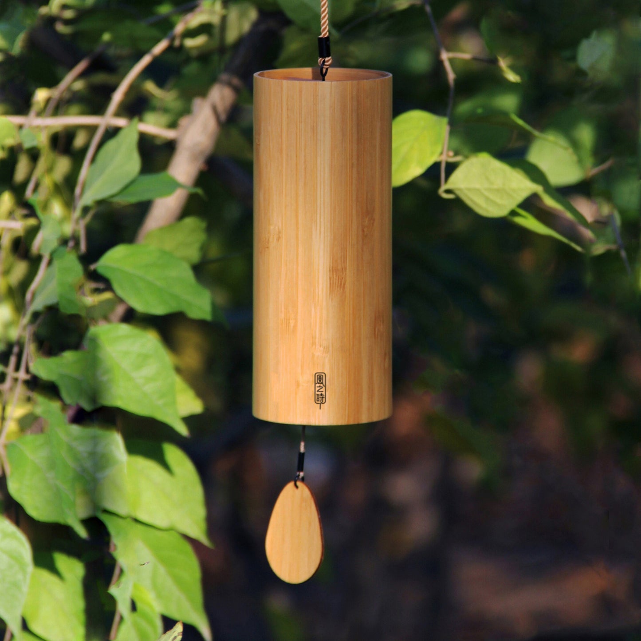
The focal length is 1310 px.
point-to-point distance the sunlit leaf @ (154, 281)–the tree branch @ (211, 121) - 13 centimeters
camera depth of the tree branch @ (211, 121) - 72 centimeters
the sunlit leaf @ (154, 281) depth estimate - 63 centimeters
